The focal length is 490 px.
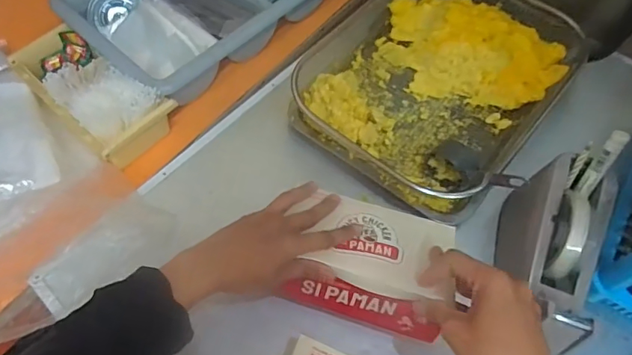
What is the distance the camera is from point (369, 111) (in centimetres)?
66.1

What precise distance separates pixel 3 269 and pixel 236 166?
302mm

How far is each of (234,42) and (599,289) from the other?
0.497 metres

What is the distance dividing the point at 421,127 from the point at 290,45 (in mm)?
246

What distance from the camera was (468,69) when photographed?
0.710 meters

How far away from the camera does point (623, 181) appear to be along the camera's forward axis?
0.627 meters

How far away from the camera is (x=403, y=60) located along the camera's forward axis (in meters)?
0.723

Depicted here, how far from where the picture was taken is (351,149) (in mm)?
616

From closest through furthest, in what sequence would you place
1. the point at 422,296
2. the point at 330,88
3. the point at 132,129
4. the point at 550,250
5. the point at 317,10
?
1. the point at 422,296
2. the point at 550,250
3. the point at 132,129
4. the point at 330,88
5. the point at 317,10

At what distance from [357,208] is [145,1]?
16.99 inches

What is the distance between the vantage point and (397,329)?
511mm

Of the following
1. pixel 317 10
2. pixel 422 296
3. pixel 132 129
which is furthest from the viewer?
pixel 317 10

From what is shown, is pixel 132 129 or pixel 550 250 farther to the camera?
pixel 132 129

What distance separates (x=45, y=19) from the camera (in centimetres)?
81.0

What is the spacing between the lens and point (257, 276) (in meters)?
0.447

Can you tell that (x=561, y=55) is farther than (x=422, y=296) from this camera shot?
Yes

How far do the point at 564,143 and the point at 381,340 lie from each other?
353mm

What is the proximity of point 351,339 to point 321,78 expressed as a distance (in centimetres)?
31.8

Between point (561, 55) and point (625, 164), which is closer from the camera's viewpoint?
point (625, 164)

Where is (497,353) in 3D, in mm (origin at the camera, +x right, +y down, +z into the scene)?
(129, 129, 392)

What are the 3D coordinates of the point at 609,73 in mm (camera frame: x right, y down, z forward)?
(403, -148, 751)

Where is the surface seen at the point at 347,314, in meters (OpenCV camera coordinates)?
(0.028, 0.137, 0.514)

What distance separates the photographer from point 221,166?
609 millimetres
